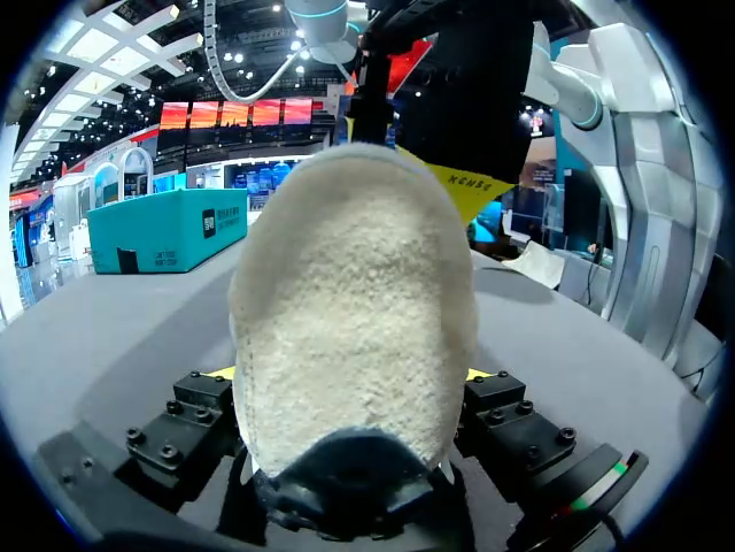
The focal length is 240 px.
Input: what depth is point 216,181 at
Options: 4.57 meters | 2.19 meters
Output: 4.57 meters
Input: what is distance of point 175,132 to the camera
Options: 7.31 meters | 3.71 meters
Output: 3.71 meters
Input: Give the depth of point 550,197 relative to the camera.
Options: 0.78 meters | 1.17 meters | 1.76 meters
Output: 1.76 meters
